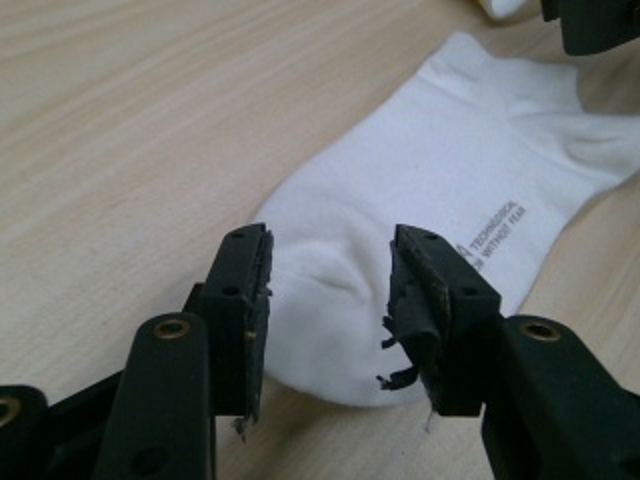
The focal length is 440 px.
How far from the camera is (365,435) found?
113 mm

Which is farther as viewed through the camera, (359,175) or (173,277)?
(359,175)

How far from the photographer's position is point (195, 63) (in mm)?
164

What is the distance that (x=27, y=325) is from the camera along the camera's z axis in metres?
0.107

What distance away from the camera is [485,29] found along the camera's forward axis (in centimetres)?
22.0

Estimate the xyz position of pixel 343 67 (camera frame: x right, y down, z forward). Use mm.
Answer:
(9, -72, 182)

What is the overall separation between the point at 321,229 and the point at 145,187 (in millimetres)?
57

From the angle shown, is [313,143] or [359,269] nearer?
[359,269]

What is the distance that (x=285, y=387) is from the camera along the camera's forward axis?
4.51 inches

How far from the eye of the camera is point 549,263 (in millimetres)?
156

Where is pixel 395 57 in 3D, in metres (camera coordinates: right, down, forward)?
(0.033, -0.081, 0.193)

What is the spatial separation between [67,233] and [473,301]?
0.362 feet

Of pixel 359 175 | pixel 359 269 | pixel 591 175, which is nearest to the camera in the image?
pixel 359 269

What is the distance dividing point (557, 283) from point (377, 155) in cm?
7.6

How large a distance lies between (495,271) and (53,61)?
6.71 inches

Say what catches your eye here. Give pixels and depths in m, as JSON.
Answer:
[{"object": "sock", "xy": [471, 171], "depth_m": 0.166}]

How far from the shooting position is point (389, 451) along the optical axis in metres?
0.113

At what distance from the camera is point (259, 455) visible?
105mm
